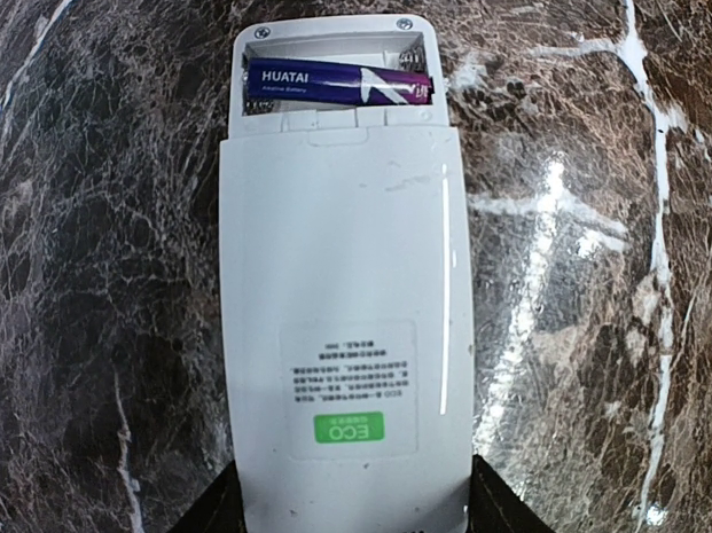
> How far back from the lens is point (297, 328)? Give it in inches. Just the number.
3.1
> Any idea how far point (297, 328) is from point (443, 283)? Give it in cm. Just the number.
3.1
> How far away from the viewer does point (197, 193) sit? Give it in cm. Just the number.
9.9
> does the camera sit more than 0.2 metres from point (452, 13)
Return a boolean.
False
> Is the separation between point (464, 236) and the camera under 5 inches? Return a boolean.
True
